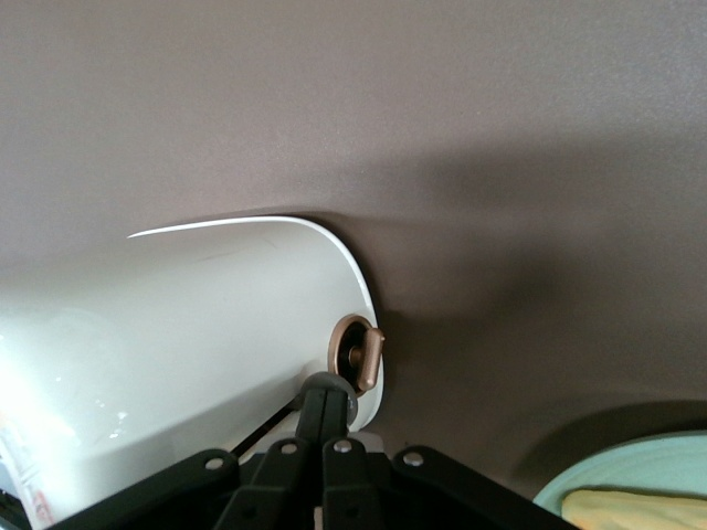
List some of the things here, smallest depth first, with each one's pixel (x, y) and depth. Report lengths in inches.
white plastic container: [138, 356], 5.2 in
teal plate: [675, 464], 7.1 in

